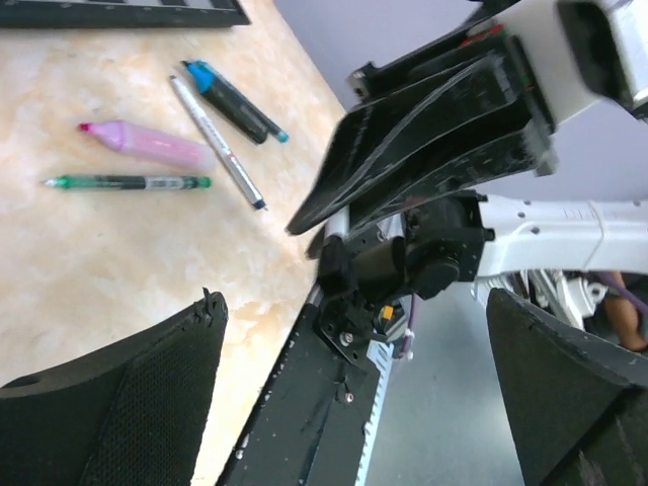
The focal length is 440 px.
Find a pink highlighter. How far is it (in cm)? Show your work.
Pixel: (136, 141)
Edge pixels: (80, 124), (215, 164)
Apparent span = √((215 − 80)² + (164 − 124)²) = 141 px
Actual span ≈ 9.9 cm
Depth = focal length × actual span / apparent span = 440 × 9.9 / 141 = 30.9 cm
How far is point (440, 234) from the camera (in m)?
0.385
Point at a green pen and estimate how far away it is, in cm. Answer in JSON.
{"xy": [109, 182], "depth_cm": 27.9}
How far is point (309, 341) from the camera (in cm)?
39.0
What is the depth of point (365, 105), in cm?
23.7
